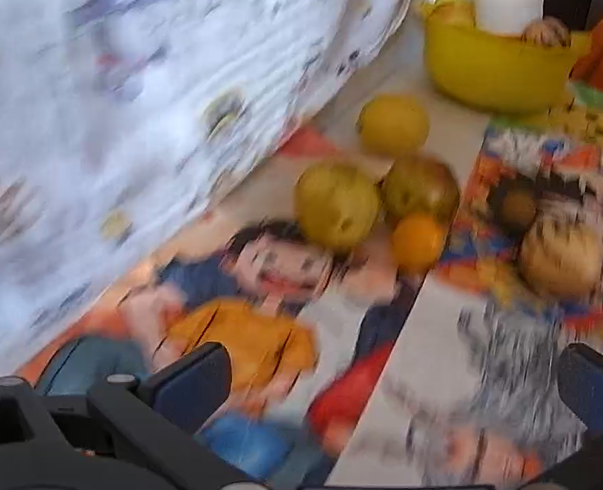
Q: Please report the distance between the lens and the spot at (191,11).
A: Somewhere near 19.9 centimeters.
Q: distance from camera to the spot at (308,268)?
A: Approximately 31.4 centimeters.
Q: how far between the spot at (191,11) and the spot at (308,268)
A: They're about 16.9 centimeters apart.
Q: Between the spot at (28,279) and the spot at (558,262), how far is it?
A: 27.5 centimeters or so.
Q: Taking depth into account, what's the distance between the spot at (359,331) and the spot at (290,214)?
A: Best guess: 11.3 centimeters.
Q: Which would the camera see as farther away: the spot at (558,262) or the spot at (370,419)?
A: The spot at (558,262) is deeper.
